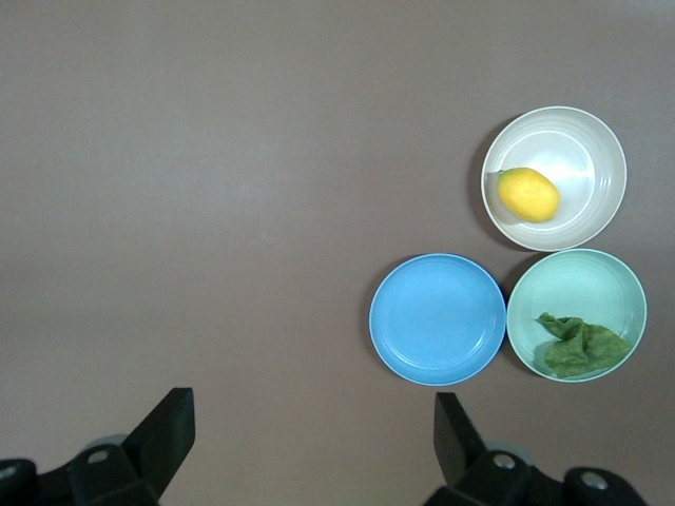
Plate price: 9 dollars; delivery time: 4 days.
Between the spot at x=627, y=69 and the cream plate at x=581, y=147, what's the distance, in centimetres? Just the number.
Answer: 12.0
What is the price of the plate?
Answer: 9 dollars
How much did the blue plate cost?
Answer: Can't tell from the photo.
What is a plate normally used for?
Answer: A plate is normally used for holding or serving food.
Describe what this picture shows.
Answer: Two black gripper fingers reach over a plain grey-brown surface with a white plate holding a yellow lemon, an empty blue plate, and a mint green plate holding a leafy green item.
